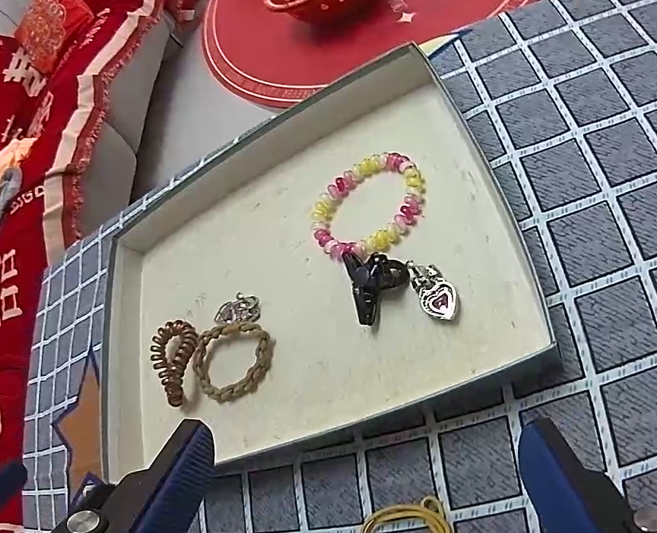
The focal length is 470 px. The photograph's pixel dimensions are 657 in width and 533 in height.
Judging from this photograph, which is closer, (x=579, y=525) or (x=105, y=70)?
(x=579, y=525)

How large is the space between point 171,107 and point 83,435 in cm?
169.5

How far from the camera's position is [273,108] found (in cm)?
60.2

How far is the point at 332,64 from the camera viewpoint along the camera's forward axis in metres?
0.564

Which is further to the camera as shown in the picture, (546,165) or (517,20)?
(517,20)

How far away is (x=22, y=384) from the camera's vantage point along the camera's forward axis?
82.5 centimetres

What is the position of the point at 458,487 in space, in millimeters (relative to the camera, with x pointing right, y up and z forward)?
(58, -99, 187)

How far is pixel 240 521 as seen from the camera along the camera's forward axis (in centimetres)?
24.0

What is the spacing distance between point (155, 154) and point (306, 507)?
168.3 centimetres

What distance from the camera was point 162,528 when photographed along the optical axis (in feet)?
0.256

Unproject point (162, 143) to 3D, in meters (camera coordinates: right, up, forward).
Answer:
(-0.643, 0.482, 1.686)

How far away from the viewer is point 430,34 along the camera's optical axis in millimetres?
494

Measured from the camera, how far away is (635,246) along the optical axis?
0.185 m

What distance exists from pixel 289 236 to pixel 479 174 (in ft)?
0.408

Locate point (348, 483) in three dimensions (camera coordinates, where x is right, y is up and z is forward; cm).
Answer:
(0.9, -10.8, 21.7)

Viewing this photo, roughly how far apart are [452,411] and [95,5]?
2.113 m

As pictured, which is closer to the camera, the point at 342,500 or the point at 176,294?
the point at 342,500

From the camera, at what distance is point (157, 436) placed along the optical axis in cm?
30.1

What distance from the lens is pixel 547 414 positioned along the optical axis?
0.180 meters

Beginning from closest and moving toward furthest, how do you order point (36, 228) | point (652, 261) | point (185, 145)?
point (652, 261) → point (36, 228) → point (185, 145)

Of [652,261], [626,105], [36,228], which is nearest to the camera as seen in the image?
[652,261]

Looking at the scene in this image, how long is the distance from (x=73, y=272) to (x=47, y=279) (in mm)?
72

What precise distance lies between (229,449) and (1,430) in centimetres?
82.5
